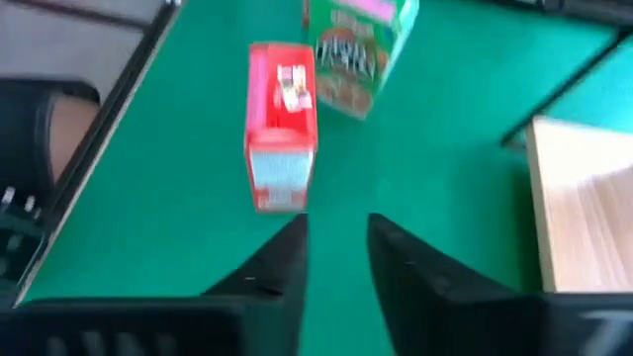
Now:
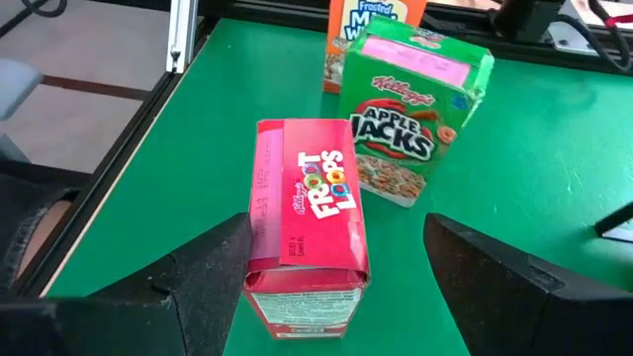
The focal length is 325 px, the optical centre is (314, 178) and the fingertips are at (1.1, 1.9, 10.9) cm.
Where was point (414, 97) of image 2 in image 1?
[360, 29]
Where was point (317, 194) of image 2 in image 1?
[289, 94]
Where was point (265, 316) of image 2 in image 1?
[253, 175]
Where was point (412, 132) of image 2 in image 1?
[361, 57]
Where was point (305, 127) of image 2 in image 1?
[282, 50]
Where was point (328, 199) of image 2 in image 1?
[295, 98]
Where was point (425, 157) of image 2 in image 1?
[370, 78]
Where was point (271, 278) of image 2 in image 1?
[258, 138]
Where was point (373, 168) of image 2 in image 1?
[335, 87]
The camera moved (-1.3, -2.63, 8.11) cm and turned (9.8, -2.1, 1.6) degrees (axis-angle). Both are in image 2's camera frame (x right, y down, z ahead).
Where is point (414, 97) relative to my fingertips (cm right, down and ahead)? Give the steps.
Same point in image 1: (360, 29)
Lens distortion: small
Without the rotation = (360, 29) rotated by (-9.8, 2.1, -1.6) degrees = (366, 90)
Disparity in x = 366 - 414 = -48 px
Pixels from centre = 366 - 314 = 52 px
Depth = (focal length * move right - pixels from centre * move ahead) / disparity = (325 * (-1.3) - 52 * 8.11) / (-48) = (-422.5 - 421.72) / (-48) = -844.22 / (-48) = 17.6 cm
Right of the camera = (x - centre x) * depth / focal length = (414 - 314) * 17.6 / 325 = 5.4 cm
Down from the camera = (y - centre y) * depth / focal length = (97 - 178) * 17.6 / 325 = -4.4 cm
From the fingertips = (right, down, depth) - fingertips = (5.4, -4.4, 17.6) - (1.1, 1.9, 10.9) = (4.3, -6.3, 6.7) cm
Is that point where the fingertips would close? no
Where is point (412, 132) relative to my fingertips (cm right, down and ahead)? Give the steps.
Same point in image 1: (361, 57)
Lens distortion: small
Without the rotation = (361, 57) rotated by (-9.8, 2.1, -1.6) degrees = (368, 115)
Disparity in x = 368 - 412 = -44 px
Pixels from centre = 368 - 314 = 54 px
Depth = (focal length * move right - pixels from centre * move ahead) / disparity = (325 * (-1.3) - 54 * 8.11) / (-44) = (-422.5 - 437.94) / (-44) = -860.44 / (-44) = 19.6 cm
Right of the camera = (x - centre x) * depth / focal length = (412 - 314) * 19.6 / 325 = 5.9 cm
Down from the camera = (y - centre y) * depth / focal length = (132 - 178) * 19.6 / 325 = -2.8 cm
From the fingertips = (right, down, depth) - fingertips = (5.9, -2.8, 19.6) - (1.1, 1.9, 10.9) = (4.8, -4.7, 8.7) cm
Is that point where the fingertips would close? no
